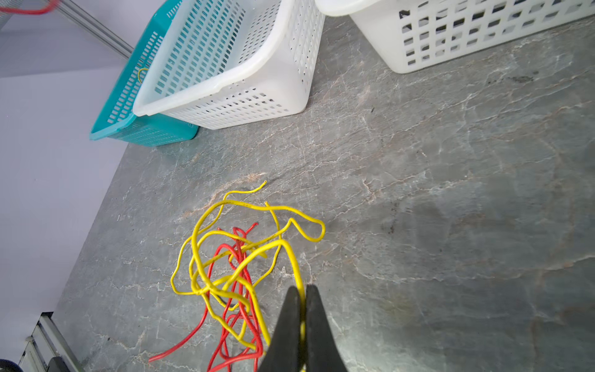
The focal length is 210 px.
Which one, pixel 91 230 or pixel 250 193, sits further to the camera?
pixel 91 230

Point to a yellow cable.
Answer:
(291, 254)

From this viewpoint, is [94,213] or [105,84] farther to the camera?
[105,84]

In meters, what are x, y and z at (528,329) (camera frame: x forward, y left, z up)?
(0.114, -0.125, -0.078)

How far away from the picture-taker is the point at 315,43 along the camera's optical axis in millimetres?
263

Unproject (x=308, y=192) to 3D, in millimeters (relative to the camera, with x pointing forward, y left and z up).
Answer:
(222, -8, -14)

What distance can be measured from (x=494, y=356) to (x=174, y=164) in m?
0.482

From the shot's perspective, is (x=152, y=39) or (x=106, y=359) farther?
(x=152, y=39)

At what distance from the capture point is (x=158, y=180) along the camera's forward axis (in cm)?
42.9

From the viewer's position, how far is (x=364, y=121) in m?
0.214

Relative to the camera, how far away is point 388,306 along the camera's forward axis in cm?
15.1

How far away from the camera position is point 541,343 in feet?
0.363

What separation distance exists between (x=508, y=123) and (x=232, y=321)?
285mm

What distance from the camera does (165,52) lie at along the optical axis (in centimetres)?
32.2

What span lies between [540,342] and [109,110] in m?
0.686

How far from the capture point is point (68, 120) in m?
0.569

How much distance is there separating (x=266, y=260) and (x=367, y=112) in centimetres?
17.9

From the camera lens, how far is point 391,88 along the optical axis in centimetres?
21.1
